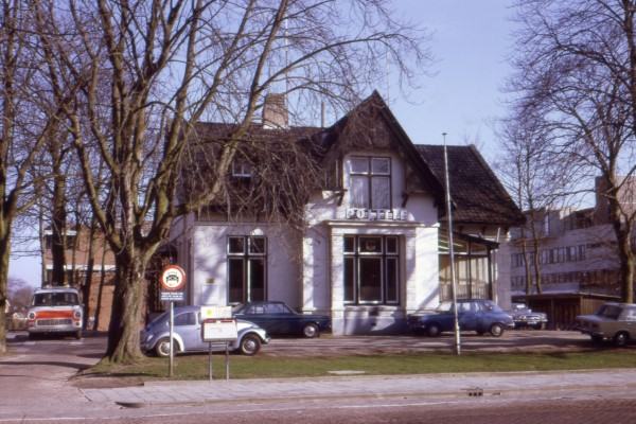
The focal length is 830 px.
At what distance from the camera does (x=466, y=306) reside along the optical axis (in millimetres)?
36094

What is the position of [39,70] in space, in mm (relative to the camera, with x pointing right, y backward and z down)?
(-6063, -18188, -3083)

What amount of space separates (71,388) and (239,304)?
55.4 feet

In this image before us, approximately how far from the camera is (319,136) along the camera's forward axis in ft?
89.6

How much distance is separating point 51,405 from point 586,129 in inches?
709

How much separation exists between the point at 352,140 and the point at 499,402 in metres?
13.8

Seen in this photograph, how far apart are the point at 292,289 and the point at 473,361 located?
584 inches

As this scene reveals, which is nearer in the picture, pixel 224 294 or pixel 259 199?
pixel 259 199

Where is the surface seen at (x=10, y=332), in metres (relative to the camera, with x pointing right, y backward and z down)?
(-19.92, -54.00, 7.78)

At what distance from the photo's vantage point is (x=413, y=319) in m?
36.2

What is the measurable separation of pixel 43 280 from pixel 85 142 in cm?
2875

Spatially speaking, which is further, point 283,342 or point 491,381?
point 283,342

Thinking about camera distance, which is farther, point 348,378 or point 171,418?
point 348,378

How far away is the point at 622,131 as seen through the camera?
86.9 feet

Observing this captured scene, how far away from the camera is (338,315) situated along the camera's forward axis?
121 ft

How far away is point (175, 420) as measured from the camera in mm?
13742

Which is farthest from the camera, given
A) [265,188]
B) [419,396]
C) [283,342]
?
[283,342]

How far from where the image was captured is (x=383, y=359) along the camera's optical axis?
24.9 metres

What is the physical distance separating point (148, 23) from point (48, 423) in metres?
11.0

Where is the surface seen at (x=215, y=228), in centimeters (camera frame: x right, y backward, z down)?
(-455, -3712, 73)

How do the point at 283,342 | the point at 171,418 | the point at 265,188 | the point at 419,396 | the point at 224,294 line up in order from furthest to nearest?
the point at 224,294 → the point at 283,342 → the point at 265,188 → the point at 419,396 → the point at 171,418

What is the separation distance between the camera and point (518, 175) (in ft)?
145

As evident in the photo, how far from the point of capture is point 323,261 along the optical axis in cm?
3747
